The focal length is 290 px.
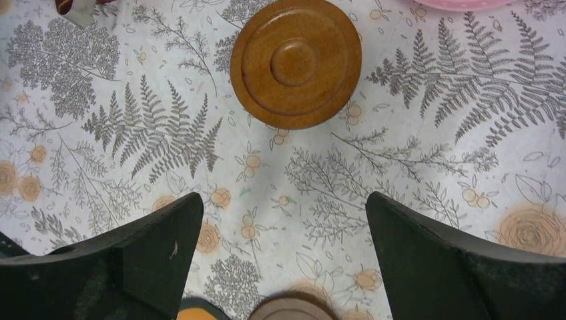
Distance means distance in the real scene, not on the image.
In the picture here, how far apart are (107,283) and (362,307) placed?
20.4cm

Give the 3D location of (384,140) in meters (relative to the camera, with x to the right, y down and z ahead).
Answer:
(0.078, -0.018, 0.226)

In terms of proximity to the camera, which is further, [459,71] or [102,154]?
[102,154]

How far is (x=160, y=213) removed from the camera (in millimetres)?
111

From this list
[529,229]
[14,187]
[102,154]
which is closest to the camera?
[529,229]

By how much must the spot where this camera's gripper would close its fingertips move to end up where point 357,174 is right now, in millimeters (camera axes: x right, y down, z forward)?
(58, -9, 81)

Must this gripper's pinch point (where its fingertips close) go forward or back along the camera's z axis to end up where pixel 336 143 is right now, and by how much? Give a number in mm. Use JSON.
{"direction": "forward", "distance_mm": 86}

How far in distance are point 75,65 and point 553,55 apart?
16.71 inches

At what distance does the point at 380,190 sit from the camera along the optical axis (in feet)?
0.740

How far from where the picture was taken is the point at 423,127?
220mm

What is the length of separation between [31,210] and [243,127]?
0.849 ft

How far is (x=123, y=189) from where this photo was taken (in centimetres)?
28.2

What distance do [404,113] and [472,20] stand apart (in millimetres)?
85

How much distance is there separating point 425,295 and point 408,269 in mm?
13

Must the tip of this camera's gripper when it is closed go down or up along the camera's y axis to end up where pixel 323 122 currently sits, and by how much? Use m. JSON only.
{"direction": "up", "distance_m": 0.052}

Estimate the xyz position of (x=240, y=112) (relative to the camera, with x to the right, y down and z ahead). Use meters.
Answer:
(-0.040, -0.045, 0.256)

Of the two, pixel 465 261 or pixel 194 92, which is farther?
pixel 194 92

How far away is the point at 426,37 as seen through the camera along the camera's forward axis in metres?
0.221

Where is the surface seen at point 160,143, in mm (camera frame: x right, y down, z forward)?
(-119, -19, 274)

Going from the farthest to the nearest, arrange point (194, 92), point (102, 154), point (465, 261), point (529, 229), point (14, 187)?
1. point (14, 187)
2. point (102, 154)
3. point (194, 92)
4. point (529, 229)
5. point (465, 261)

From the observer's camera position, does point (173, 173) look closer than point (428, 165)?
No

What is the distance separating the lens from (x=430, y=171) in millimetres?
217

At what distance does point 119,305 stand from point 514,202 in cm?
24.4

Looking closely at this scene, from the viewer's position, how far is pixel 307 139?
24.1 centimetres

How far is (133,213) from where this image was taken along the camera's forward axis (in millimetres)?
278

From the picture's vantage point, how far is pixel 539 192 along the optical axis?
0.200 meters

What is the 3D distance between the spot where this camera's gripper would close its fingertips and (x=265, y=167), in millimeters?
102
